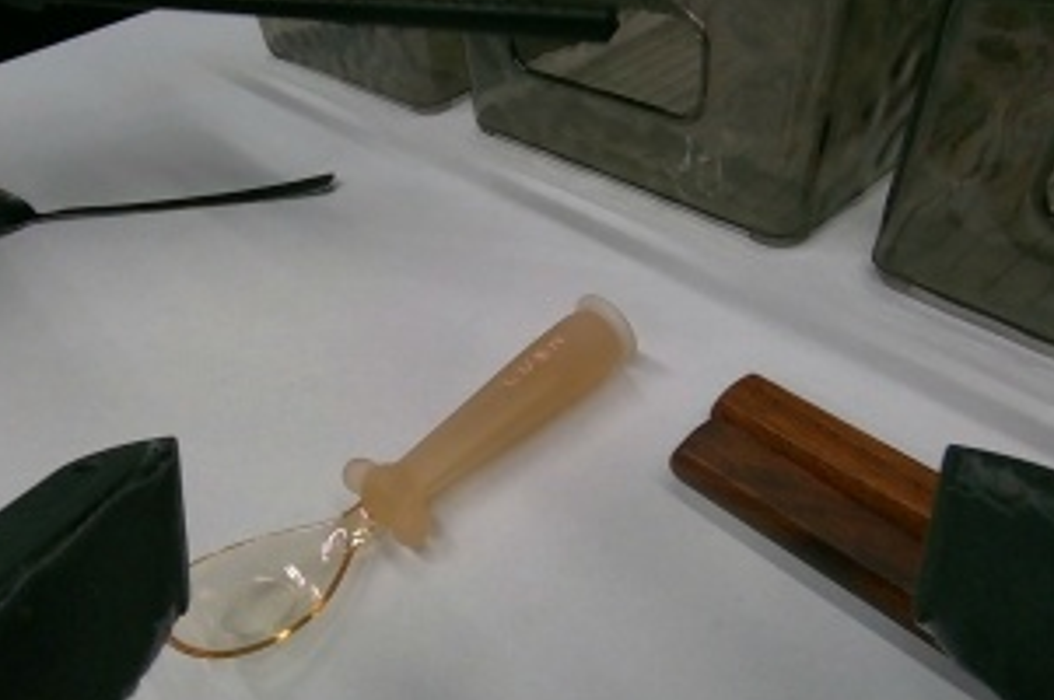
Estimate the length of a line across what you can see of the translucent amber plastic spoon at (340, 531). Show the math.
True size: about 12.9 cm
Endpoints: (173, 646), (630, 334)
Size in pixels = sqrt((630 - 173)^2 + (646 - 334)^2) = 553 px
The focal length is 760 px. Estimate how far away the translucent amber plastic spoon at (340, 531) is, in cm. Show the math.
Depth = focal length * true size / size in pixels = 760 * 12.9 / 553 = 17.7 cm
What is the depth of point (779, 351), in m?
0.195
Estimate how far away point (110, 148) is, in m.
0.358
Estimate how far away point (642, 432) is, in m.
0.184
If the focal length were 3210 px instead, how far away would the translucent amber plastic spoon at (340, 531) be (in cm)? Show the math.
Depth = focal length * true size / size in pixels = 3210 * 12.9 / 553 = 74.9 cm
